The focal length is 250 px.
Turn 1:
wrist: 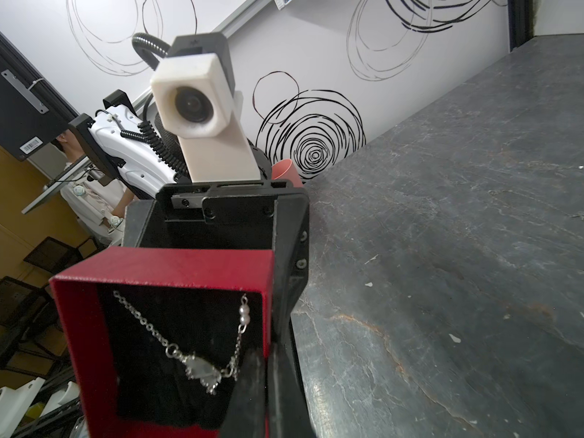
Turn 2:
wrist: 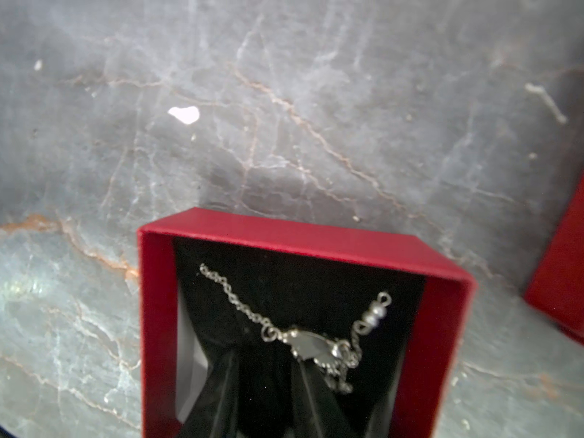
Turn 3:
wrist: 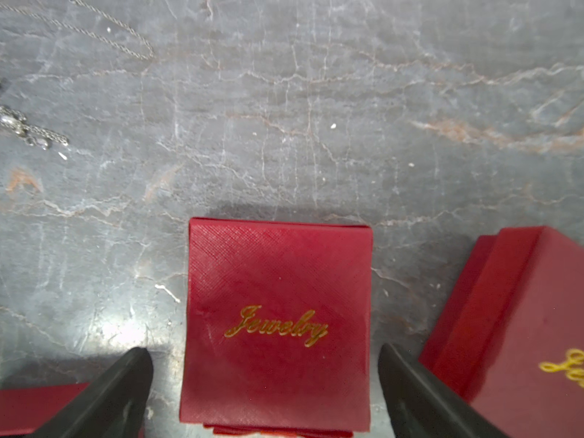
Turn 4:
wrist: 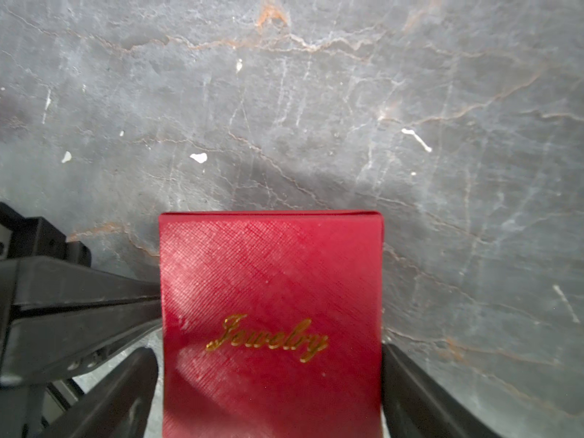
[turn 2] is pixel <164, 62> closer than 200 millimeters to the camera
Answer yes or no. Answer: Yes
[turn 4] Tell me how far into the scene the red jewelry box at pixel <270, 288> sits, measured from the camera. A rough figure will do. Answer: 89 millimeters
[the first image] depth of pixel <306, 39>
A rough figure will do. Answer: 589 millimeters
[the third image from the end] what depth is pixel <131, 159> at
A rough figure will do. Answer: 91 millimeters
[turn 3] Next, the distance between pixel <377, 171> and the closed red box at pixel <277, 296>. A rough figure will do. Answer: 83 millimeters
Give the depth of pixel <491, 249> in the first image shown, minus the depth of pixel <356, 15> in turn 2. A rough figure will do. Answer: 259 millimeters
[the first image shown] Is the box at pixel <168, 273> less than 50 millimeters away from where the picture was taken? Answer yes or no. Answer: No
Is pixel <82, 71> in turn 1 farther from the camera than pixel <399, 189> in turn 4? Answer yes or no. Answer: Yes
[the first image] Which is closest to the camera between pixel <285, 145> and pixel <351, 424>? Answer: Pixel <351, 424>
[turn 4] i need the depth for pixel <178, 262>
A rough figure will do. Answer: 89 millimeters
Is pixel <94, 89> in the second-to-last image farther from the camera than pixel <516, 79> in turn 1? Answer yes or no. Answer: No
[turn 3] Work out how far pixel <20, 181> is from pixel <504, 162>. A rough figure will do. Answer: 266 millimeters
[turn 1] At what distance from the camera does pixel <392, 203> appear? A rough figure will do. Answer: 477 millimeters
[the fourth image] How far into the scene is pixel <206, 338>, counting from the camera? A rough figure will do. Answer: 89 millimeters
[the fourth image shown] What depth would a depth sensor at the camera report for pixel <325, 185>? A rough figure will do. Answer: 129 millimeters
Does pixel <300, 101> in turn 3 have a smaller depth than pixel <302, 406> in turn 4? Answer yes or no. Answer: No
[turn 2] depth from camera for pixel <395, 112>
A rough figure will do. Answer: 85 millimeters
